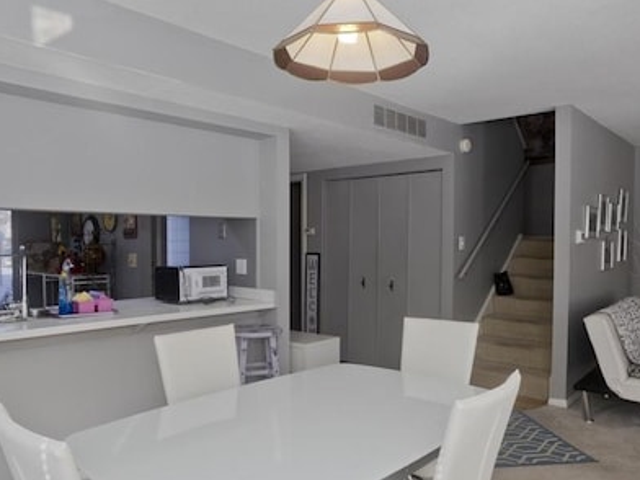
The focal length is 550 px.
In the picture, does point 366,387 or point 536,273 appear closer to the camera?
point 366,387

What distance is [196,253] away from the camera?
4.51 metres

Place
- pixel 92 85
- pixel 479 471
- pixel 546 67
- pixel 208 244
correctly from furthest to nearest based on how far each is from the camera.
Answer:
1. pixel 208 244
2. pixel 546 67
3. pixel 92 85
4. pixel 479 471

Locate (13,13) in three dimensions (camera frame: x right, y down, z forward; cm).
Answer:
(-119, -88, 220)

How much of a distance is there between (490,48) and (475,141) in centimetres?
237

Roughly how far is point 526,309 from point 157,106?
4018mm

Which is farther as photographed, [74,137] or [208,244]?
[208,244]

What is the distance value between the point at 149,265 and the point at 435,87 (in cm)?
318

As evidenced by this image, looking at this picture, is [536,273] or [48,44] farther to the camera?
[536,273]

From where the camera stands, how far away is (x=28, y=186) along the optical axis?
2734 mm

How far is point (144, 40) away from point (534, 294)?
4508 millimetres

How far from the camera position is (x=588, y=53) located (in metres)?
3.21

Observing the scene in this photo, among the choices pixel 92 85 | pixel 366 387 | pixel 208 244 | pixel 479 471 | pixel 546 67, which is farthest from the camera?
pixel 208 244

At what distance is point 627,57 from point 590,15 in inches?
31.7

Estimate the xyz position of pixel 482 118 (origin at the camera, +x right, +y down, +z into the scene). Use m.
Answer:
(1.41, -1.04, 4.84)

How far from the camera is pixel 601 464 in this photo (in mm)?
3197

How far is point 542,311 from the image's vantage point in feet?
17.5

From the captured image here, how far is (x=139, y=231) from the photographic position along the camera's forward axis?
5.48m

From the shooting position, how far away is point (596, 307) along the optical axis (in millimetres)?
5059

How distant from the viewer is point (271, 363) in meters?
3.64

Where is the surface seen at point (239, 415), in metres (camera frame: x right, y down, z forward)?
(-0.29, 0.63, 1.95)

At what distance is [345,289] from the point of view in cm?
590

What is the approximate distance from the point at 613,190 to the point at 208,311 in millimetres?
4248
